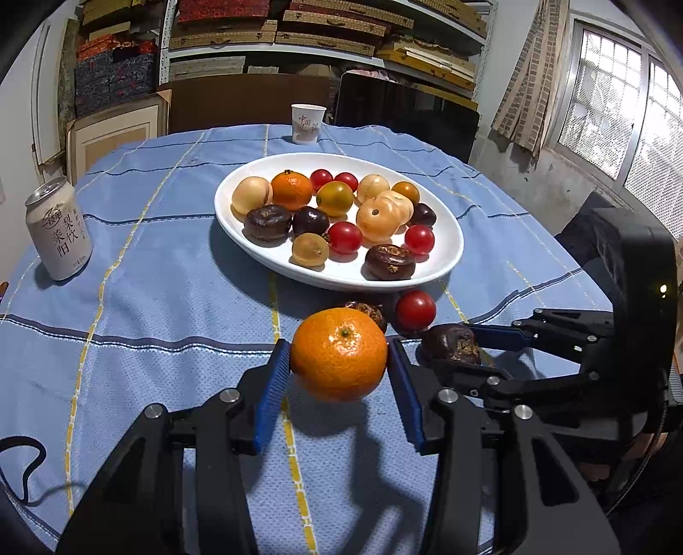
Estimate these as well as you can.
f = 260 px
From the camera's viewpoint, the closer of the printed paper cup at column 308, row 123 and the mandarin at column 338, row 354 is the mandarin.
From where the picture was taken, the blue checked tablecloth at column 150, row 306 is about 16 cm away.
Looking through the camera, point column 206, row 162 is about 36 cm away.
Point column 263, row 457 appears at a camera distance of 11 cm.
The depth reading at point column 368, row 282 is 17 cm.
